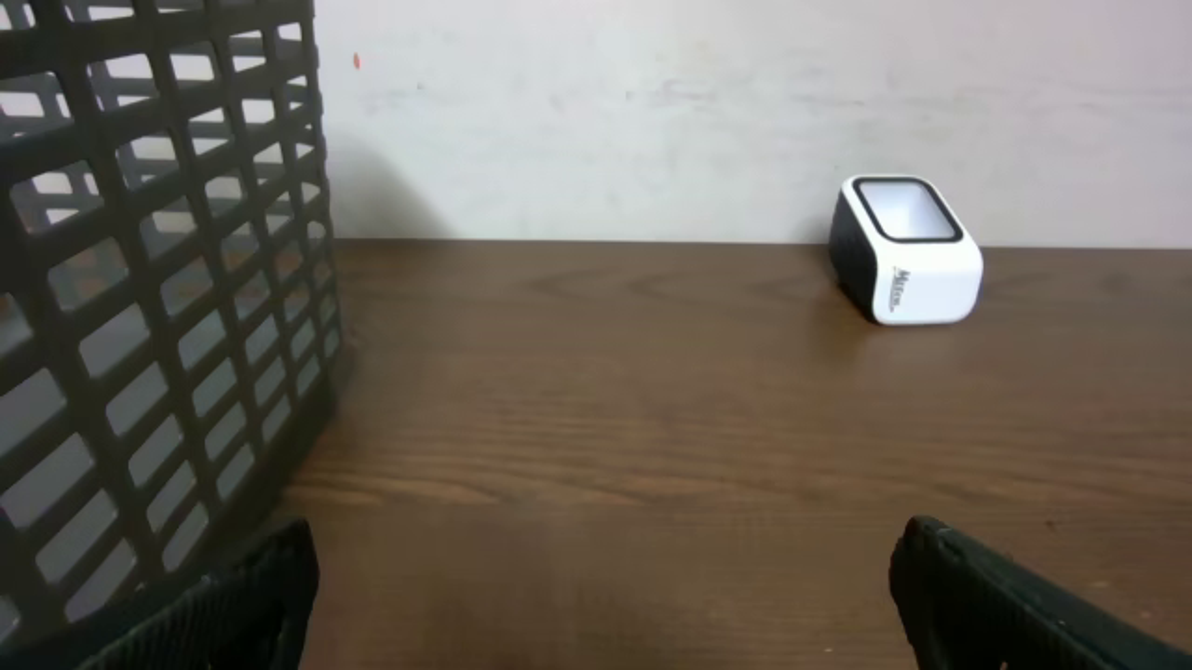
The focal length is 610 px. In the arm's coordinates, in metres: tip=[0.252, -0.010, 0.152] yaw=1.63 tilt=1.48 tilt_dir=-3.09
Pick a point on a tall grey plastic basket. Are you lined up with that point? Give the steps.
Tall grey plastic basket: at (170, 280)
Going straight down, the gripper lands: below the image
Gap right in the image ~ -0.160 m
Gap up in the image ~ 0.140 m
Image right, in the arm's axes = (cos(yaw), sin(yaw)) = (cos(1.63), sin(1.63)) = (-0.059, 0.998)
Image up, in the arm's axes = (-sin(yaw), cos(yaw)) = (-0.998, -0.059)
Move = gap right * image right + gap up * image up = -0.160 * (-0.059, 0.998) + 0.140 * (-0.998, -0.059) = (-0.130, -0.168) m
Goal = tip + move = (0.252, -0.010) + (-0.130, -0.168) = (0.122, -0.178) m
Distance to move = sqrt((-0.130)**2 + (-0.168)**2) = 0.212 m
Lined up (within 0.02 m)? 0.212 >= 0.02, so no
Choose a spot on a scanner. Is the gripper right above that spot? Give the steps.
Scanner: at (904, 246)
Going straight down, the gripper lands: below the image
Gap right in the image ~ 0.237 m
Gap up in the image ~ 0.367 m
Image right, in the arm's axes = (cos(yaw), sin(yaw)) = (cos(1.63), sin(1.63)) = (-0.059, 0.998)
Image up, in the arm's axes = (-sin(yaw), cos(yaw)) = (-0.998, -0.059)
Move = gap right * image right + gap up * image up = 0.237 * (-0.059, 0.998) + 0.367 * (-0.998, -0.059) = (-0.380, 0.215) m
Goal = tip + move = (0.252, -0.010) + (-0.380, 0.215) = (-0.128, 0.205) m
Distance to move = sqrt((-0.380)**2 + 0.215**2) = 0.437 m
Lined up (within 0.02 m)? 0.437 >= 0.02, so no
